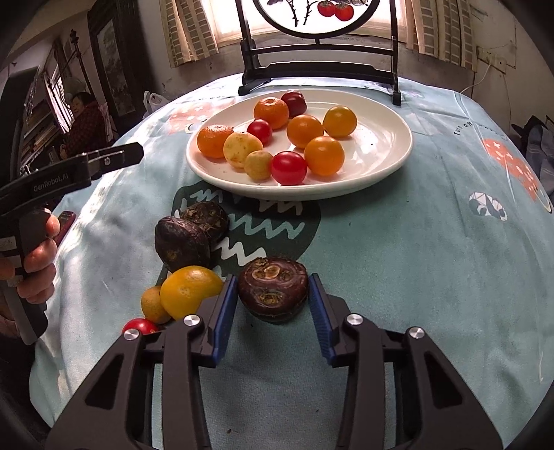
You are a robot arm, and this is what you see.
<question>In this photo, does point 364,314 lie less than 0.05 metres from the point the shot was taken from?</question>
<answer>No.</answer>
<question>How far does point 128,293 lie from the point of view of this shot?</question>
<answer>0.146 metres or so.</answer>
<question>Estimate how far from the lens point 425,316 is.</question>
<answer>I'd say 0.100 metres.</answer>
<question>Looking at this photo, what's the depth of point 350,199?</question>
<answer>Roughly 0.171 metres.</answer>
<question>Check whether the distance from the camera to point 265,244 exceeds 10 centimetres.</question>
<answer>Yes.</answer>
